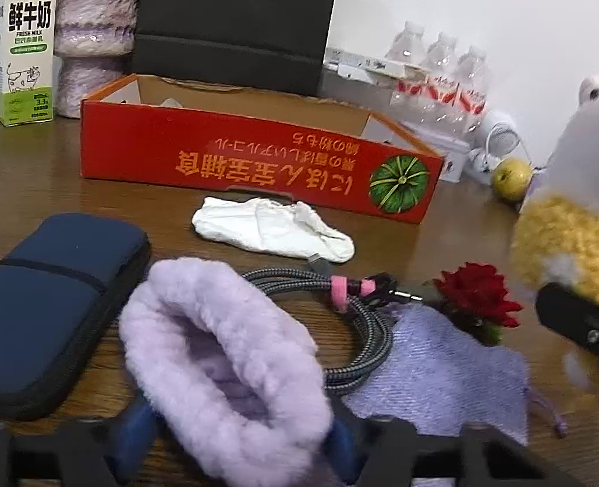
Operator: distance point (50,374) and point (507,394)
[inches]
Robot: 8.6 inches
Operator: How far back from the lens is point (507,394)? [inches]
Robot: 8.1 inches
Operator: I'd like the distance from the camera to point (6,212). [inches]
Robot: 10.6 inches
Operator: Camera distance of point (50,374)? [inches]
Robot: 5.2 inches
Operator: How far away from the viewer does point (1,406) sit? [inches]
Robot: 4.6 inches
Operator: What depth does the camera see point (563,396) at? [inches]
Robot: 9.0 inches
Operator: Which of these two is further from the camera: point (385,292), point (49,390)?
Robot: Point (385,292)
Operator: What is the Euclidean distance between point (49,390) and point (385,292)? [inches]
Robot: 7.0 inches
